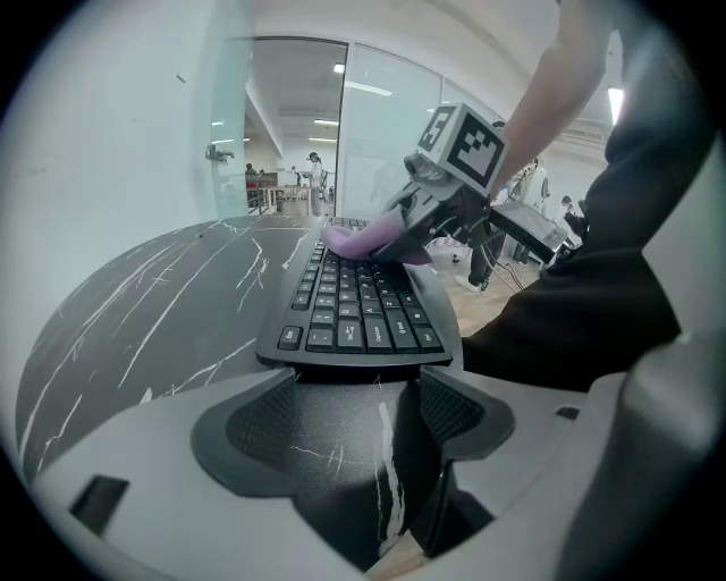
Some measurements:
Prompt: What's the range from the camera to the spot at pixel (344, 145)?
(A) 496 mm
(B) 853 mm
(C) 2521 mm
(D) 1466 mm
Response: D

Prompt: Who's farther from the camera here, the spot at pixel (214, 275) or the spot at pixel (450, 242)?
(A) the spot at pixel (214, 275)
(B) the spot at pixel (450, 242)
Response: B

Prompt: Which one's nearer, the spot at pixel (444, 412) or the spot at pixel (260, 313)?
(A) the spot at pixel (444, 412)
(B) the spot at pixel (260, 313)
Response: A

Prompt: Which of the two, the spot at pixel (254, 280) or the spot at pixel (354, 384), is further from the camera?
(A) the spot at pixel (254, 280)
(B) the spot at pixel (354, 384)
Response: A

